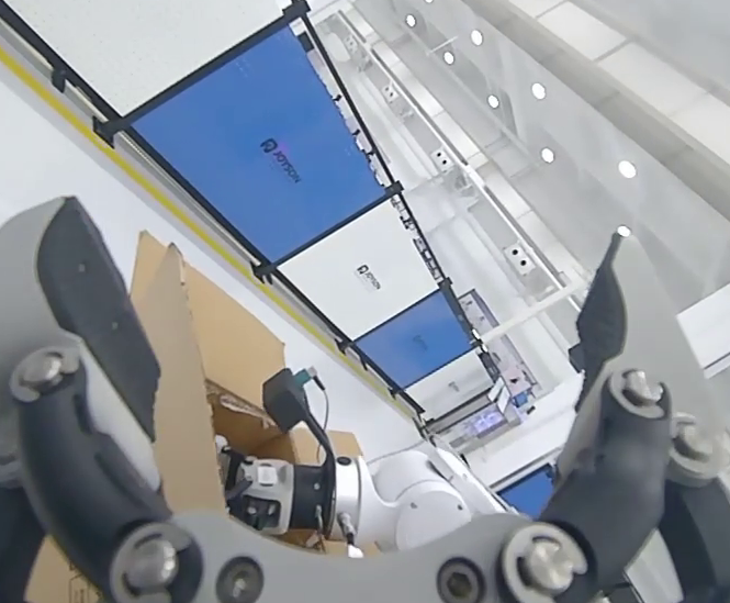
Q1. Am I right that pixel <530, 275> is closer to the camera than pixel <217, 232>, or not?
(A) Yes
(B) No
A1. (B) No

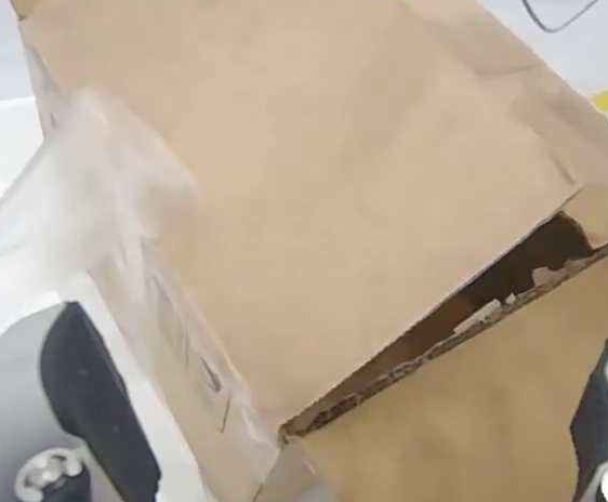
Q2. Am I right that pixel <295, 362> is closer to the camera than pixel <0, 157>, or not?
(A) No
(B) Yes
A2. (B) Yes

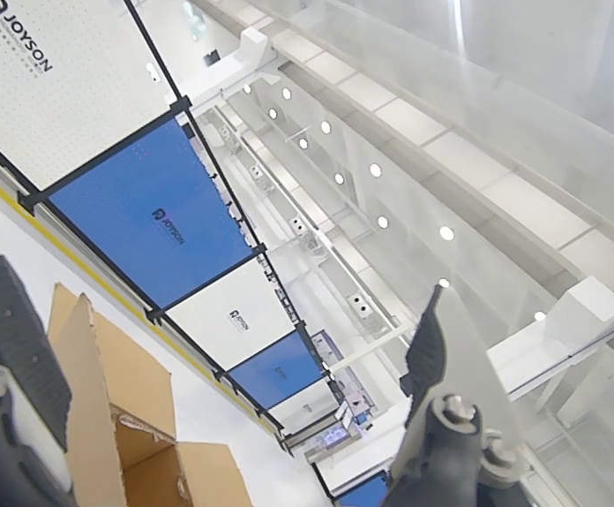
Q3. Am I right that pixel <498, 216> is closer to the camera than pixel <171, 7>, or not?
(A) Yes
(B) No
A3. (A) Yes

